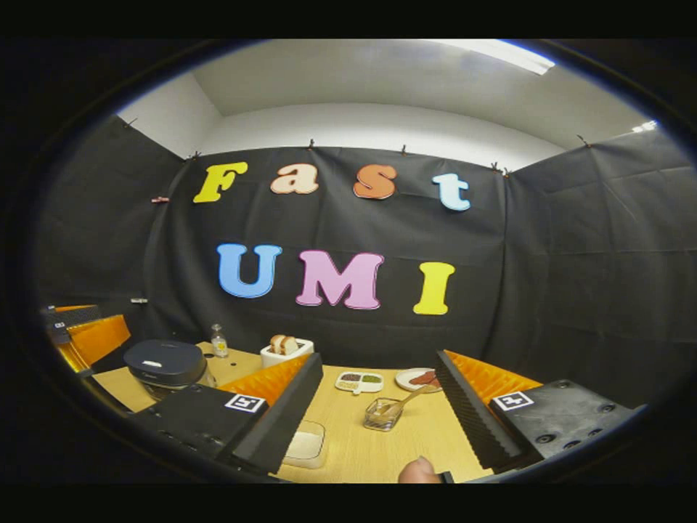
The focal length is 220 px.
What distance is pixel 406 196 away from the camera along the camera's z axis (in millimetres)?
870

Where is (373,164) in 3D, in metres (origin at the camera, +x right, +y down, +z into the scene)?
(0.096, -0.493, 0.884)

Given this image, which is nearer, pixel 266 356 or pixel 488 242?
pixel 266 356

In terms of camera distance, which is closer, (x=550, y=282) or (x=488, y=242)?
(x=550, y=282)

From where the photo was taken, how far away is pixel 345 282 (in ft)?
2.827

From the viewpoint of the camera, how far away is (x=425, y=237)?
857 mm

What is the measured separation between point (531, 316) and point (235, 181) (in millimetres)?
1559

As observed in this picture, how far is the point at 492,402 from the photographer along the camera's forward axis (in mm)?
55

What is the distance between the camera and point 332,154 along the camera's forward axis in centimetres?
89.4

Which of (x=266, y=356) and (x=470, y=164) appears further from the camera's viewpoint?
(x=470, y=164)

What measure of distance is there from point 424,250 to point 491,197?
0.497m

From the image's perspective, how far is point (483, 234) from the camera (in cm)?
84.6

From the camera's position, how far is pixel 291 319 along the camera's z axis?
87.0 centimetres

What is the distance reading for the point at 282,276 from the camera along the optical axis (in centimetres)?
87.8

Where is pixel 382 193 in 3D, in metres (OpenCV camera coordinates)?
(0.133, -0.325, 0.875)

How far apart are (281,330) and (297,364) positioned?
2.718 feet

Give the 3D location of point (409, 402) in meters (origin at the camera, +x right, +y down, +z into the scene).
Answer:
(0.170, 0.486, 0.514)

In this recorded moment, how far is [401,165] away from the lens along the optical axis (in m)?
0.879

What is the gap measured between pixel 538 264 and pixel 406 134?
970 millimetres

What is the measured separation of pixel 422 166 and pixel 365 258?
54.8 cm

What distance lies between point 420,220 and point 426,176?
9.89 inches
